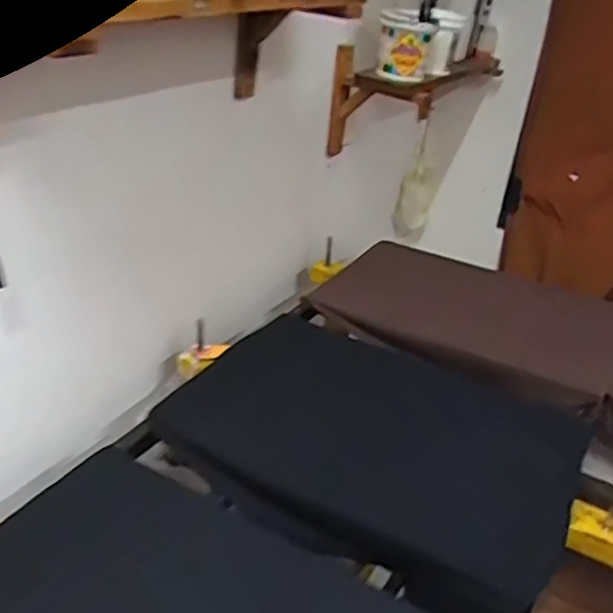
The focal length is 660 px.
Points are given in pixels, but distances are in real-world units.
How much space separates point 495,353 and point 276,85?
708 millimetres

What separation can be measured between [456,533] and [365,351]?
1.770ft

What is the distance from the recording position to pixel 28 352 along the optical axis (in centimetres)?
101.9

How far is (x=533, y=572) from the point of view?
1586 millimetres

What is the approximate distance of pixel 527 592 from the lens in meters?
1.595

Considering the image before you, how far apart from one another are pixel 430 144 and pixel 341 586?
145.9cm

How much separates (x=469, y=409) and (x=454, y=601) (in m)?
0.619

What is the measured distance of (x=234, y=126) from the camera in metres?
1.278

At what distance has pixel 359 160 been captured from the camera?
192.3 centimetres

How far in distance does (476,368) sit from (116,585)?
0.843 m

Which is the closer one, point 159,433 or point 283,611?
point 283,611

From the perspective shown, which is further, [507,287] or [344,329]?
[344,329]

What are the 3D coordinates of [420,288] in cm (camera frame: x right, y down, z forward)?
(24.1, -3.8, 139.2)

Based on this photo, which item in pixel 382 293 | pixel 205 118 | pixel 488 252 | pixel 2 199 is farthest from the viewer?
pixel 488 252

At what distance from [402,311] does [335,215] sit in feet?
1.568

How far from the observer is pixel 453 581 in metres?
0.829

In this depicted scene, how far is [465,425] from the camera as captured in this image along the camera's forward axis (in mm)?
1428

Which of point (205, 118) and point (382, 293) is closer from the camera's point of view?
point (205, 118)

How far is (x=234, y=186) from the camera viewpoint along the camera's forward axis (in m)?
1.354

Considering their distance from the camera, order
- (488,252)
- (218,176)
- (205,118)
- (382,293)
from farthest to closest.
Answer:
(488,252) > (382,293) > (218,176) > (205,118)

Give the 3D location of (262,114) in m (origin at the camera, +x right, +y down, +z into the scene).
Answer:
(-0.090, -0.395, 1.349)

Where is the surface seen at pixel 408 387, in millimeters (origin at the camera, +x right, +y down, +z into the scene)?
(226, 179, 1457)

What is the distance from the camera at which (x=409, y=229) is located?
2086mm
